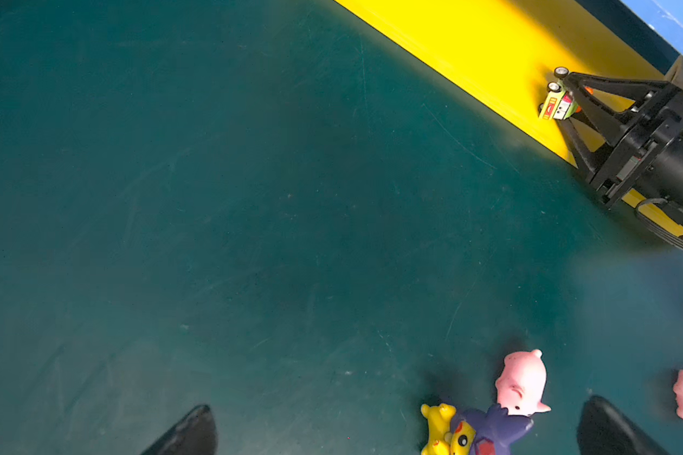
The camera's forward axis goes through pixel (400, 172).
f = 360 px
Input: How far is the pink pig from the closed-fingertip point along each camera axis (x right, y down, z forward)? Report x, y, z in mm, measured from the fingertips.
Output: (90, 63, 162)
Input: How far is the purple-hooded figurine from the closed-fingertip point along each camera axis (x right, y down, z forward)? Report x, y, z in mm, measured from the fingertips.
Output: (46, 73, 110)
